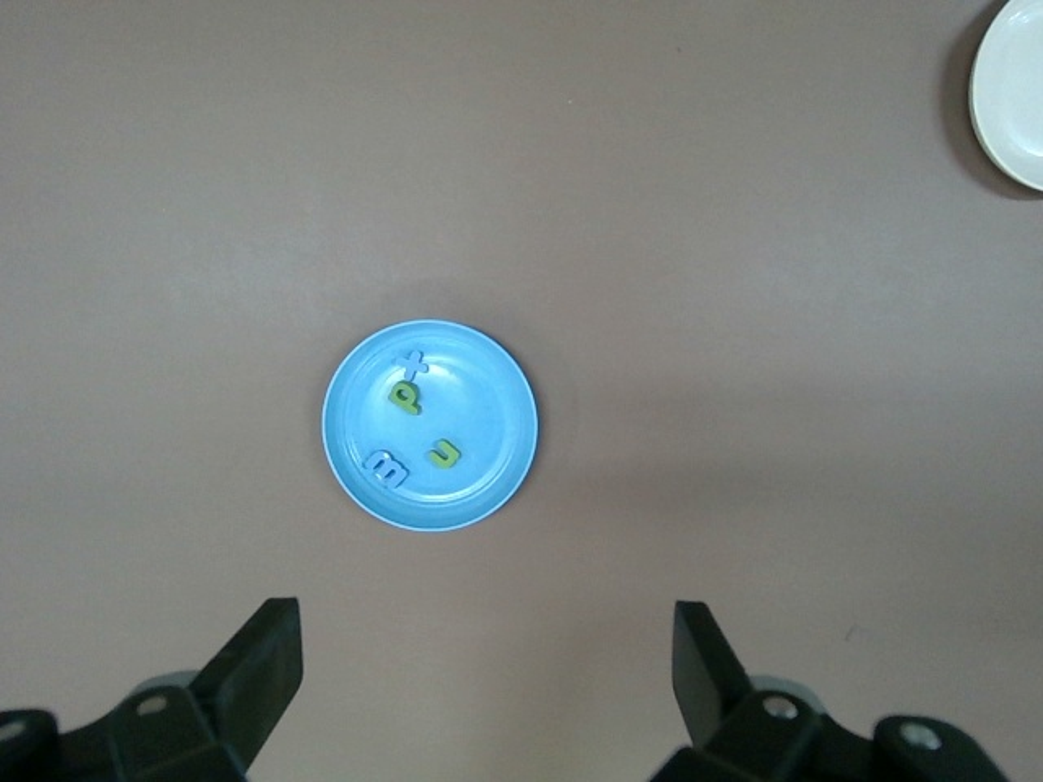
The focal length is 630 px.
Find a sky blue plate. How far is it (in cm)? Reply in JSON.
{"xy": [429, 411], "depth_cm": 60.3}
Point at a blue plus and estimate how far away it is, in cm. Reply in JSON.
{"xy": [414, 365], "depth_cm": 59.4}
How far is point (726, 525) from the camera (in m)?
0.631
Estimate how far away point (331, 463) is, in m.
0.584
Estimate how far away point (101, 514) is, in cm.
60.7
